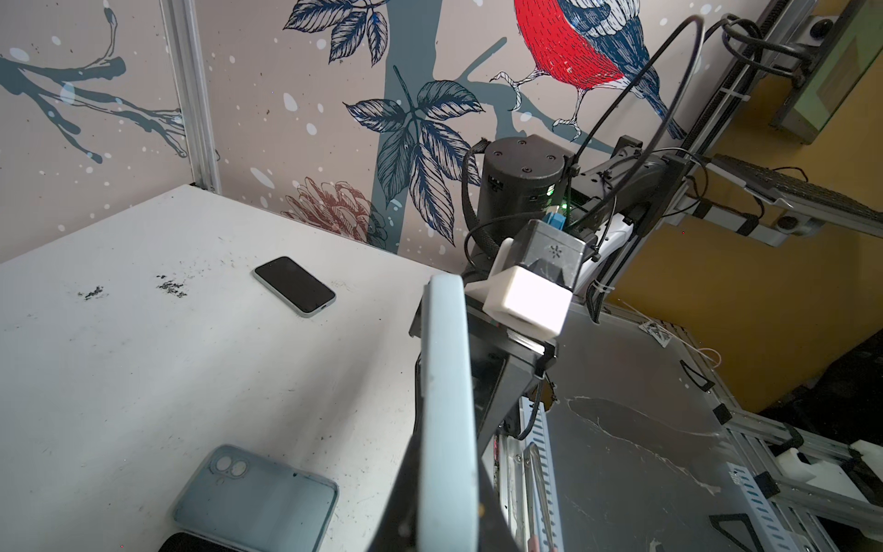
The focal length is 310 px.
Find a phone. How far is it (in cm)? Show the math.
Position in the image: (308, 296)
Edge pixels: (282, 300), (305, 270)
Size in the image = sqrt((305 - 282)**2 + (300 - 270)**2) = 38 px
Physical size ~ 7.2 cm
Depth = focal length * physical size / size in the image = 310 * 7.2 / 38 = 58.7 cm
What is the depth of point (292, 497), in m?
0.34
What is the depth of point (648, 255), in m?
0.76
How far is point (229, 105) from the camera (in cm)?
68.9
